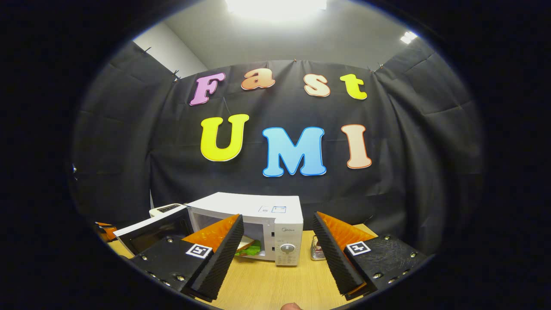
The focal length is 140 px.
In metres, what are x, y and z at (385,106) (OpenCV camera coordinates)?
(0.785, -0.419, 0.694)

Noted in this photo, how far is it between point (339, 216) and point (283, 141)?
1.902ft

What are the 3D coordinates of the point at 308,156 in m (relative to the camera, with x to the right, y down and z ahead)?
(0.172, -0.008, 0.725)

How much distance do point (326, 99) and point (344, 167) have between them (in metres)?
0.491

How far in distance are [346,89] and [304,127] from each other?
487 millimetres

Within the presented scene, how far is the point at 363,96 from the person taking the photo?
2.460ft

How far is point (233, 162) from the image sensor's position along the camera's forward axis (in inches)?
29.21

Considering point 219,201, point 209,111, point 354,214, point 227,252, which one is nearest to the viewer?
point 227,252

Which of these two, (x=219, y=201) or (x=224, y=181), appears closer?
(x=219, y=201)

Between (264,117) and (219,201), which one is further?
(264,117)

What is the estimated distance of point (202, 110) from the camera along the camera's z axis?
0.798m

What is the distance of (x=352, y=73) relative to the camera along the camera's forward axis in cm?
79.3

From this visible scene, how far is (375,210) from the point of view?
0.621 meters

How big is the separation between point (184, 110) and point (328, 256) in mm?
1149

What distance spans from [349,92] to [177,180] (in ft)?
4.454

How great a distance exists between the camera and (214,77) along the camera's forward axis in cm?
84.6

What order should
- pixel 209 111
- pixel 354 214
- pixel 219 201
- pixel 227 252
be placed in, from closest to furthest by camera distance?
pixel 227 252
pixel 219 201
pixel 354 214
pixel 209 111

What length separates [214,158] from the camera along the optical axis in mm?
743

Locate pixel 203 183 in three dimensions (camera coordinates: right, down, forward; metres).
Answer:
(-0.439, 0.176, 0.732)

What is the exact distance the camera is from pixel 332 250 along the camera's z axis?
0.250 ft

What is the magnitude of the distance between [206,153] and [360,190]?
36.66 inches

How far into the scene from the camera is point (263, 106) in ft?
2.564
